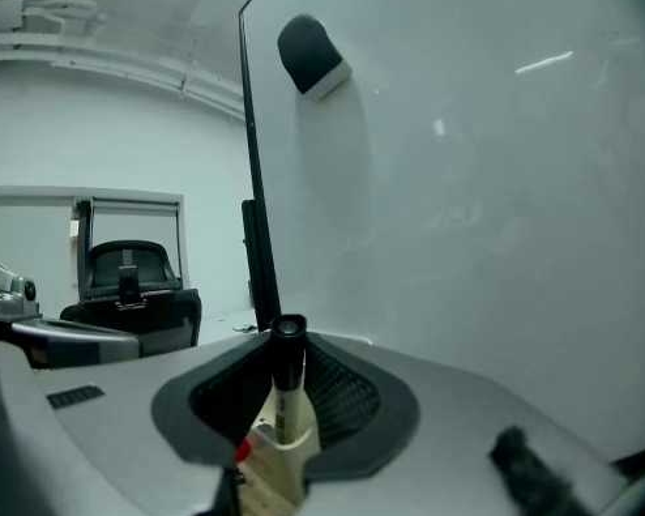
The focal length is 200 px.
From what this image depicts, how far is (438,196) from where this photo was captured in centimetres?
12.2

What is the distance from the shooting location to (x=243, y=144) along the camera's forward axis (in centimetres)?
192.0

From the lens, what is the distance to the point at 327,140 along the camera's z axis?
16.7 cm

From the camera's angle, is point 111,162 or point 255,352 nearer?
point 255,352

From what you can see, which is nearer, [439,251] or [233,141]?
[439,251]

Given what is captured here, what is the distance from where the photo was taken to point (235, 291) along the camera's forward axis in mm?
1694

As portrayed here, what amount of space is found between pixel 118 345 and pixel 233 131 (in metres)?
2.433

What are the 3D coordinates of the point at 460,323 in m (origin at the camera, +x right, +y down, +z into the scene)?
(0.093, 0.044, 0.121)

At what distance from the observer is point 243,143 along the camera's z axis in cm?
192.0

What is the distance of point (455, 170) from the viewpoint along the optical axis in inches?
4.43

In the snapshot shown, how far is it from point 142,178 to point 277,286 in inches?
68.32

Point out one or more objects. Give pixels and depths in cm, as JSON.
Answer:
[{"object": "whiteboard marker", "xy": [285, 376], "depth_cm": 10.1}]

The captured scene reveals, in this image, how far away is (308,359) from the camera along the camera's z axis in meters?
0.100

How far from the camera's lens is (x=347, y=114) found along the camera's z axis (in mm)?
150

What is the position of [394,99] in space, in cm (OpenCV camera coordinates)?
(6.1, -12.0, 12.5)

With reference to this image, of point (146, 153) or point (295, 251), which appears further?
point (146, 153)

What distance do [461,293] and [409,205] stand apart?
0.068m

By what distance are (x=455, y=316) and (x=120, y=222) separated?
1911mm
